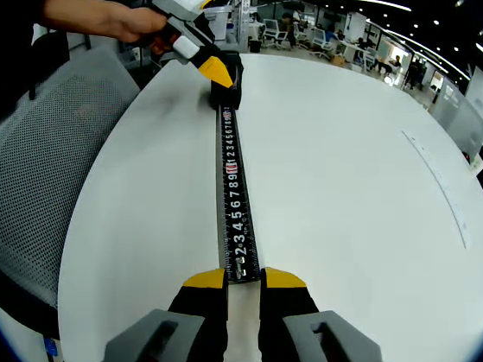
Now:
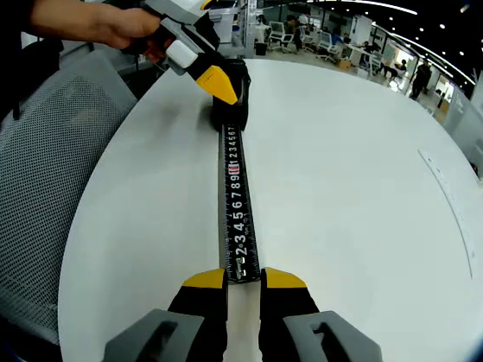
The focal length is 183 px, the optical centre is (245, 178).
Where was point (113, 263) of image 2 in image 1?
[120, 223]
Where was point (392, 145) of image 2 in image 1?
[377, 127]
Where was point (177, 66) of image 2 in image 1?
[182, 56]
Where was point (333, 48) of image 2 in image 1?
[326, 45]
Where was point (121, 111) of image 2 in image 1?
[125, 101]
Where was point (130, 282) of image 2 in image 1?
[135, 237]
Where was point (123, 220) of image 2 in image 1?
[131, 185]
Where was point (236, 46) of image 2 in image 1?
[230, 42]
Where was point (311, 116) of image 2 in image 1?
[299, 101]
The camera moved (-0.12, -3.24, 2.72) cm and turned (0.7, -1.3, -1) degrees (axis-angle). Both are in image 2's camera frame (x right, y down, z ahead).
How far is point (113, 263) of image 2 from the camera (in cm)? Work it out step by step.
In image 1: (120, 223)
Lens distortion: too large to triangulate
Estimated depth ≈ 11.6 cm
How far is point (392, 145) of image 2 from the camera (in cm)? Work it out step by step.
In image 1: (377, 127)
Lens distortion: too large to triangulate
Estimated depth ≈ 25.1 cm
